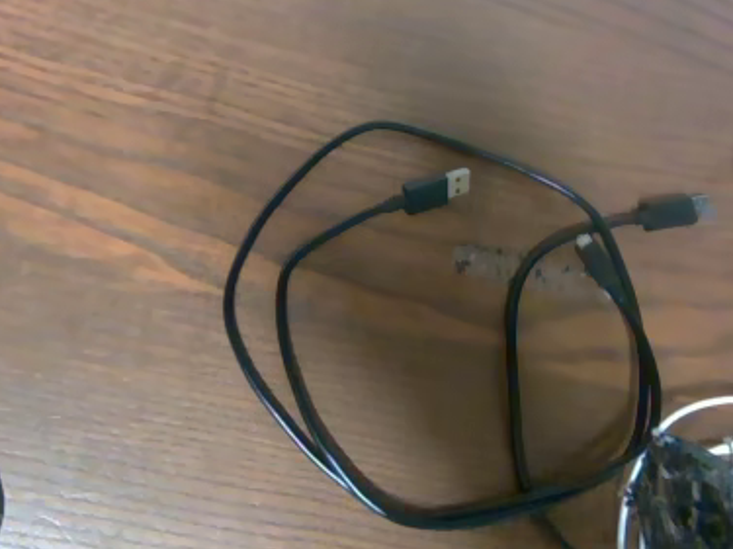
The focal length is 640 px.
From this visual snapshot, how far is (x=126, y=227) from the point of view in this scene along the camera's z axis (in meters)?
0.271

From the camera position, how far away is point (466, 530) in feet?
0.901

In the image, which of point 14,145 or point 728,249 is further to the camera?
point 728,249

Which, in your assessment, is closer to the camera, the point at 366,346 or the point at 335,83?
the point at 366,346

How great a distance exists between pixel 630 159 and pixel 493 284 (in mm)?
108

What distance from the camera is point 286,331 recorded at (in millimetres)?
277

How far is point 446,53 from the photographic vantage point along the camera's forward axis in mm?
336

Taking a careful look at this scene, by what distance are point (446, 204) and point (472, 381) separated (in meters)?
0.085

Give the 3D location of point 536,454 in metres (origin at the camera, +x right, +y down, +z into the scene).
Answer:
(0.075, 0.080, 0.291)

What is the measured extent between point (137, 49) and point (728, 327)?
1.053 feet

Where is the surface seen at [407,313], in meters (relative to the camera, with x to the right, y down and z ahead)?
(0.018, 0.018, 0.293)

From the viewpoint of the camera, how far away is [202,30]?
305 mm

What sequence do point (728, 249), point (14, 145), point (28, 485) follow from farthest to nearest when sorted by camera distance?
point (728, 249) > point (14, 145) > point (28, 485)

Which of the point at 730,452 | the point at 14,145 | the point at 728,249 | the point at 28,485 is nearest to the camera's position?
the point at 28,485

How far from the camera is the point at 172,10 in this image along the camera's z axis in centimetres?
30.4

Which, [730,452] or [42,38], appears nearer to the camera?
[42,38]

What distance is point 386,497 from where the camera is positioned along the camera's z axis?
0.269 metres

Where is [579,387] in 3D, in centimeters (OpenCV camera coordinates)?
(9.8, 5.3, 30.4)

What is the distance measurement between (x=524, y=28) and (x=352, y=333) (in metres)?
0.195

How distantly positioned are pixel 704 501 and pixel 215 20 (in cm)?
29.8

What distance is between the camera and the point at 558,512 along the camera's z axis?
0.939 ft

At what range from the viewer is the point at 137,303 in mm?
264

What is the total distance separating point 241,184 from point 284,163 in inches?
0.91
